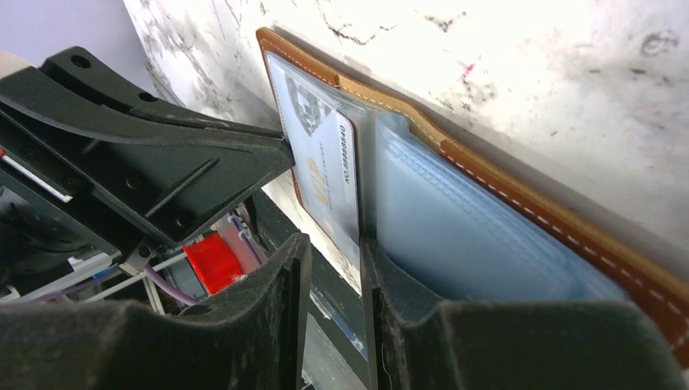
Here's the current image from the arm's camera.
Please provide the camera-relative position of the silvery-white card as an (x, y, z) triple in centimetres, using the convention x forward, y right, z up.
Answer:
(12.8, -1.0, 2.4)
